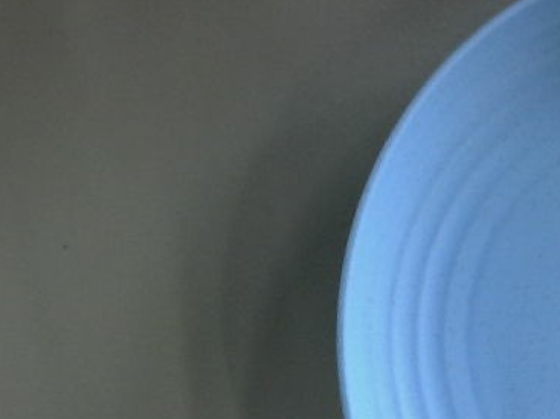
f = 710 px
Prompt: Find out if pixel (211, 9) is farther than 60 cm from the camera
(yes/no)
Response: No

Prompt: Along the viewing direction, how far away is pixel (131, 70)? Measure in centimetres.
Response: 22.3 cm

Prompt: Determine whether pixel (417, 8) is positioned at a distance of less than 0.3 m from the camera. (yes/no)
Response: Yes

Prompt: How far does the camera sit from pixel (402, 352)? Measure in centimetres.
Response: 21.0 cm

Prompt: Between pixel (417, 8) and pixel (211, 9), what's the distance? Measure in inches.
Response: 2.6 in

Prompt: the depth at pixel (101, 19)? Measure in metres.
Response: 0.225 m

